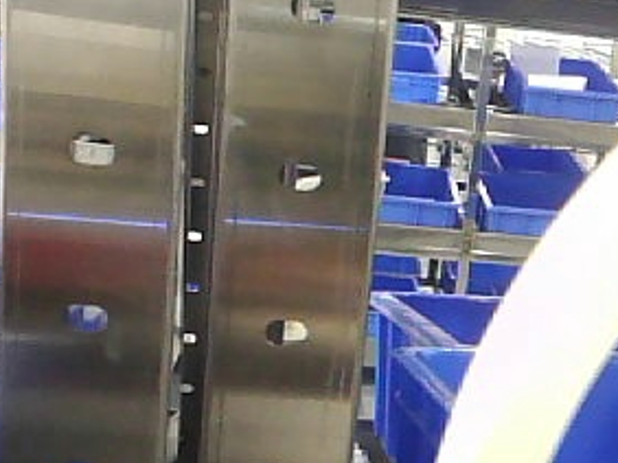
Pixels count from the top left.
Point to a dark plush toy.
I'd need a view that shows the dark plush toy, and this one doesn't.
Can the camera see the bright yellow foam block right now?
No.
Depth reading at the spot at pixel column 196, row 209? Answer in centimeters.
Maybe 32.2 cm.
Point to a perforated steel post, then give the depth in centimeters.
column 167, row 257, 30.8 cm
